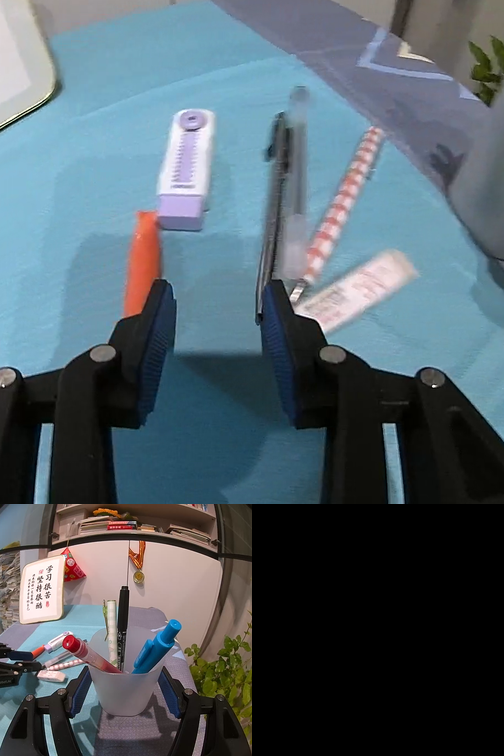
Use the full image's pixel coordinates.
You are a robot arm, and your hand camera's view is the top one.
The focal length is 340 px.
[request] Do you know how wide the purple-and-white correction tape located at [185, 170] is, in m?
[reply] roughly 0.024m
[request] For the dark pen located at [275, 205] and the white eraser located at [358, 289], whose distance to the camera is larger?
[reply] That would be the dark pen.
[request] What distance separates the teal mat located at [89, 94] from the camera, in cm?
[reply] Roughly 22.6cm.
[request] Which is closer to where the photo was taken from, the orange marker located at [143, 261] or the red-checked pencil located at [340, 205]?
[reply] The orange marker.
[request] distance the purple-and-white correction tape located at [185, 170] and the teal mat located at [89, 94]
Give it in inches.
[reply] My estimate is 4.9in.
